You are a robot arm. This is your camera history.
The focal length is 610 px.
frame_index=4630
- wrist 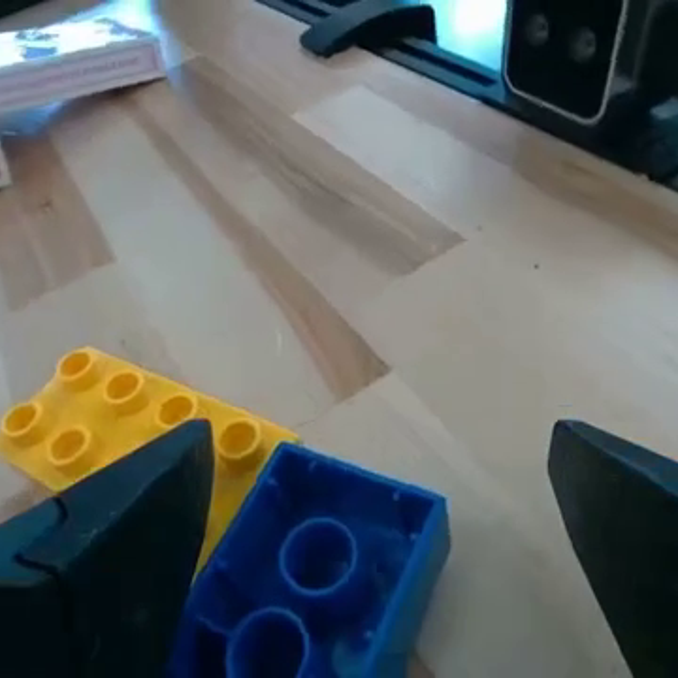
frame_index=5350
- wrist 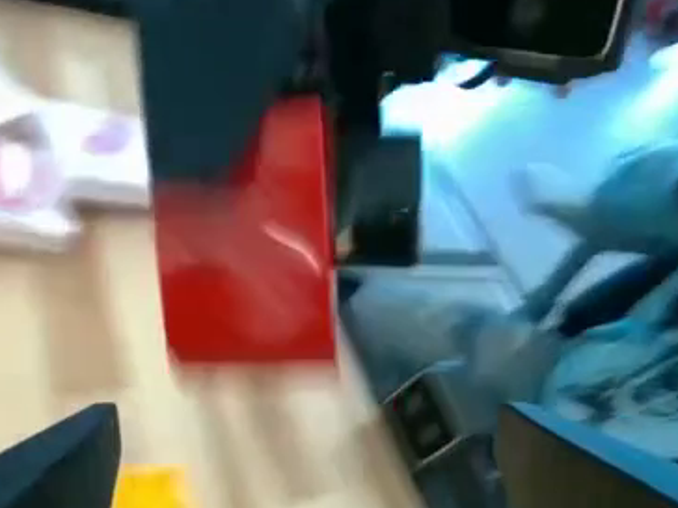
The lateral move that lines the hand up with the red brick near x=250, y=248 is 0.012 metres left.
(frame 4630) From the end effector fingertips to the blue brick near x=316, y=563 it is 0.023 metres.
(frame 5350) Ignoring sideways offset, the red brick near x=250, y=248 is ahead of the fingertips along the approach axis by 0.008 metres.
